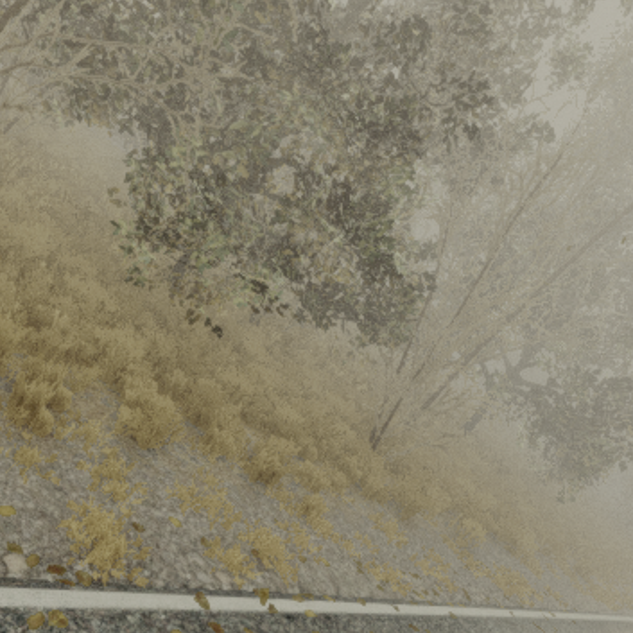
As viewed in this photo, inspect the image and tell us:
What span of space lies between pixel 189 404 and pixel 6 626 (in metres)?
4.83

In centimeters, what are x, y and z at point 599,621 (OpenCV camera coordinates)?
(652, 703, 1234)

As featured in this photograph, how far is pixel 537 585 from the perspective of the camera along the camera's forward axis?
39.8 feet

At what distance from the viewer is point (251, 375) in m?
9.86

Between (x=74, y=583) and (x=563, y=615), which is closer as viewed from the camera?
(x=74, y=583)

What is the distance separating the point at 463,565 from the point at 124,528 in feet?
24.0

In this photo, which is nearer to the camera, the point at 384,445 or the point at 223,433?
the point at 223,433

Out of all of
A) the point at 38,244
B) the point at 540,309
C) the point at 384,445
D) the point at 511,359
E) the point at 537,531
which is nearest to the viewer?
the point at 38,244

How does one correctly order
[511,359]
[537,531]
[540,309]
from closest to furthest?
[537,531]
[540,309]
[511,359]

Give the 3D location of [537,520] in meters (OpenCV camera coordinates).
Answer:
(7.24, 6.78, 18.13)

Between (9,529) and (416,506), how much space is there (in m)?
7.38

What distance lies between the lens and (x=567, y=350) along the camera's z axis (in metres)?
17.1

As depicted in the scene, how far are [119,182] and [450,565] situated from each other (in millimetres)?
14477

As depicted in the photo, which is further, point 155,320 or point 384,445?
point 384,445

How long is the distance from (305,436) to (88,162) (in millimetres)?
13427

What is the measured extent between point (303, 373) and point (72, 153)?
973 centimetres

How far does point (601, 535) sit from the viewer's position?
23.9m

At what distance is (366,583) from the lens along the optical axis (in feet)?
22.8

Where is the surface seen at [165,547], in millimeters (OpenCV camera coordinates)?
(-1417, 2186, 5056)

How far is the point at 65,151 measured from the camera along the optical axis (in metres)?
17.7

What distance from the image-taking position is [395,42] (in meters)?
8.89

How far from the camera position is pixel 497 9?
12.3 meters

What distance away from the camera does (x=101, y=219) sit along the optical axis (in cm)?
1256
